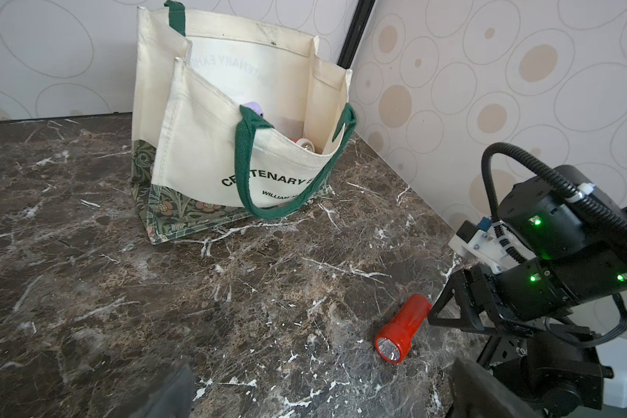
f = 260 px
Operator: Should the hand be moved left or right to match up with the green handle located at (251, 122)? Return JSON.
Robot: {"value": "left"}
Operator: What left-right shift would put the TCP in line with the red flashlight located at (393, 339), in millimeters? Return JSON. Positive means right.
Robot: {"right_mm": 100}
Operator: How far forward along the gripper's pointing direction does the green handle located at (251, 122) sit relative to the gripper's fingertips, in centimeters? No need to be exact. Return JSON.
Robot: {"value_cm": 20}
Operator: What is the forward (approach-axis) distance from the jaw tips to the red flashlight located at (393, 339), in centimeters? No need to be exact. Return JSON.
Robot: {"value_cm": 19}
